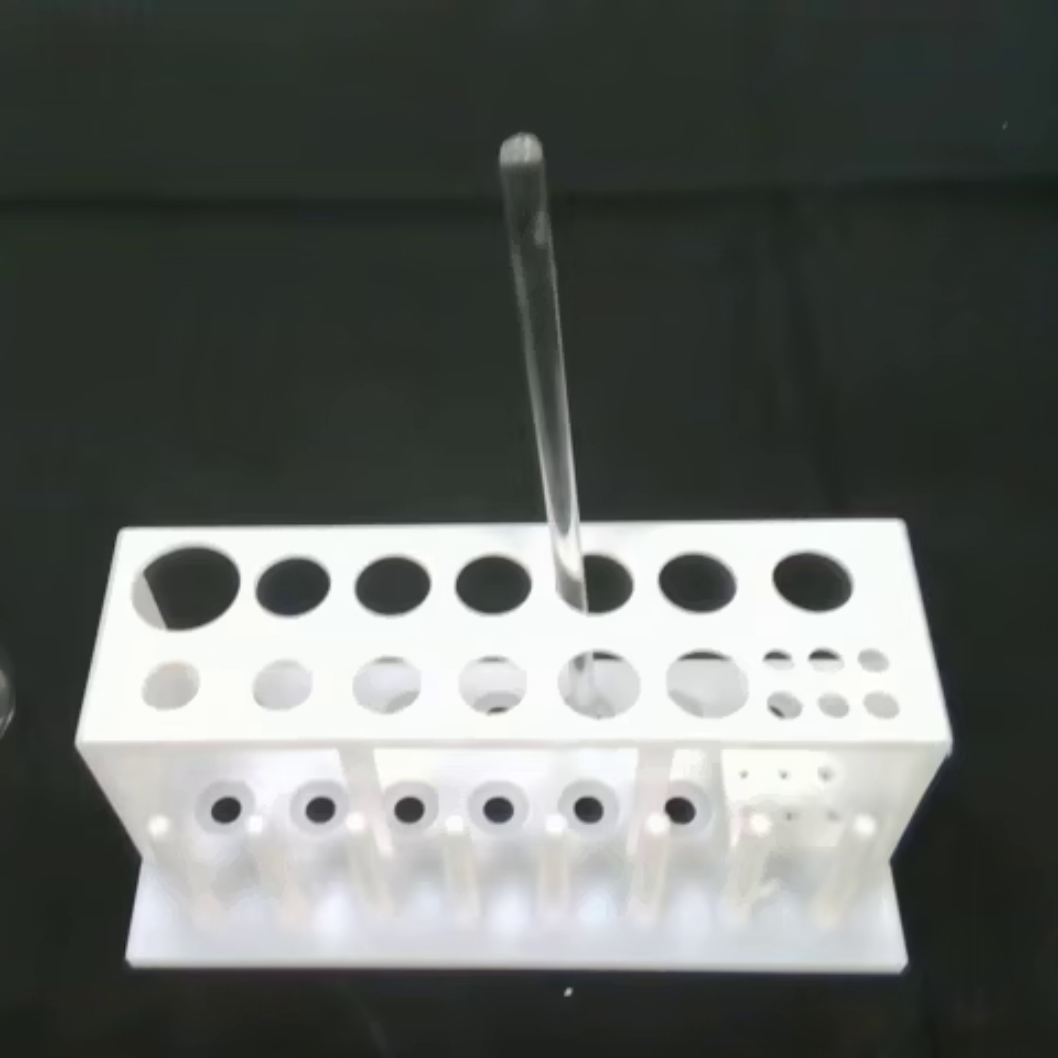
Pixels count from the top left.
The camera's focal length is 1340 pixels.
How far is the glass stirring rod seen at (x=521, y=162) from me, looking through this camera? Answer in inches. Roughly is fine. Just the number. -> 10
